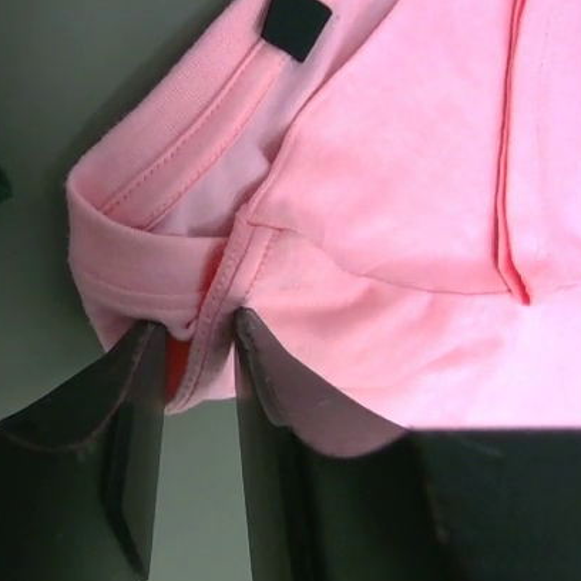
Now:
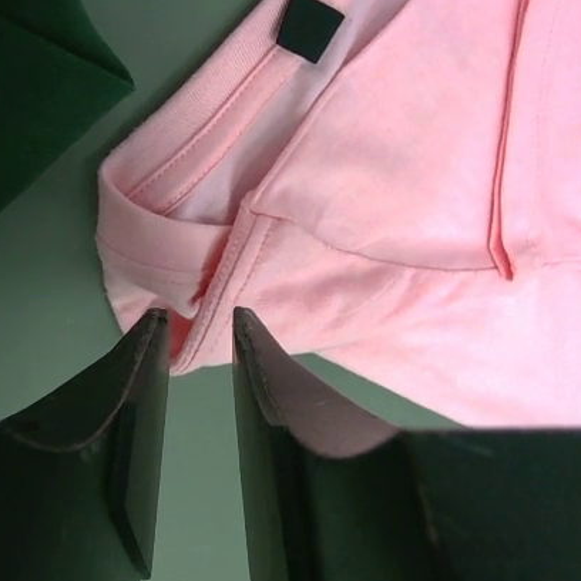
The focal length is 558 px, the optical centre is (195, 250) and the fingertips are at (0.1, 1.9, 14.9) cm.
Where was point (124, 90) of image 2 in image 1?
[2, 195]
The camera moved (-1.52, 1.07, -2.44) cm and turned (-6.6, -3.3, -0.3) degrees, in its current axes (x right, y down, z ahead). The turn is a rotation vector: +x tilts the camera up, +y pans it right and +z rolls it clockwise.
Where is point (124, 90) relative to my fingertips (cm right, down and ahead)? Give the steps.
Match in image 1: (2, 195)
Lens distortion: small
With the camera's turn undone = (2, 195) rotated by (6.6, 3.3, 0.3) degrees = (35, 130)
Disparity in x = 35 - 124 = -89 px
Pixels from centre = 35 - 195 = -160 px
Depth = (focal length * move right - pixels from centre * move ahead) / disparity = (558 * (-1.52) - (-160) * (-2.44)) / (-89) = (-848.16 - 390.4) / (-89) = -1238.56 / (-89) = 13.9 cm
Right of the camera = (x - centre x) * depth / focal length = (124 - 195) * 13.9 / 558 = -1.8 cm
Down from the camera = (y - centre y) * depth / focal length = (90 - 250) * 13.9 / 558 = -4.0 cm
From the fingertips = (right, down, depth) - fingertips = (-1.8, -4.0, 13.9) - (0.1, 1.9, 14.9) = (-1.9, -5.9, -1.0) cm
Would closing now pinch that exact spot? no
